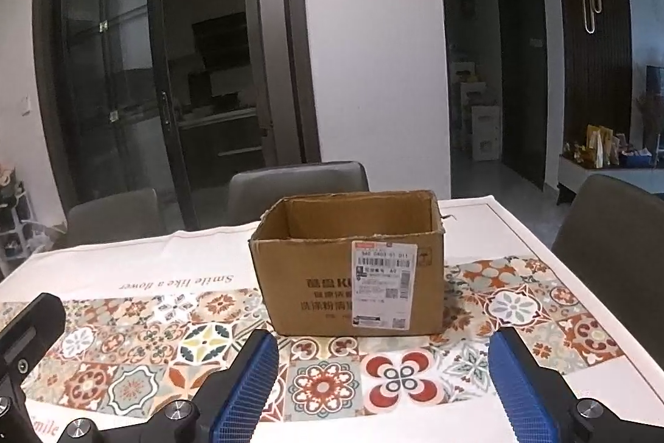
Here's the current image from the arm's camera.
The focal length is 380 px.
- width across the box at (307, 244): 0.225 m
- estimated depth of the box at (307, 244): 0.417 m
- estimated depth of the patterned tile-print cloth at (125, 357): 0.442 m
